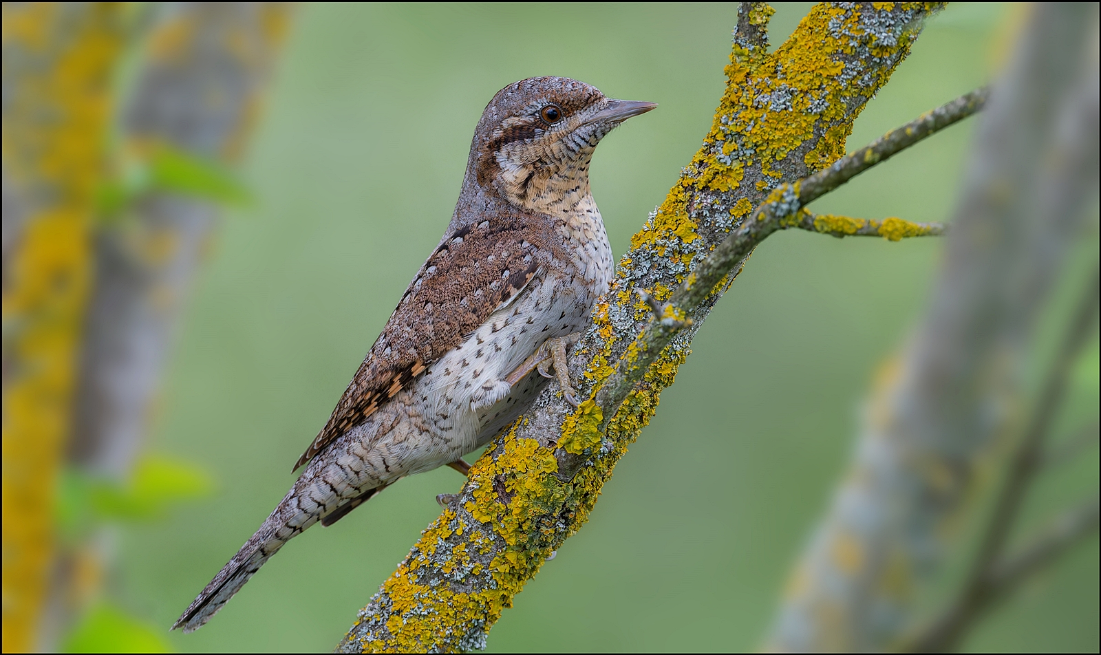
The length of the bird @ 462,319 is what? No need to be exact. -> 15 centimeters
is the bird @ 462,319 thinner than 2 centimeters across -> no
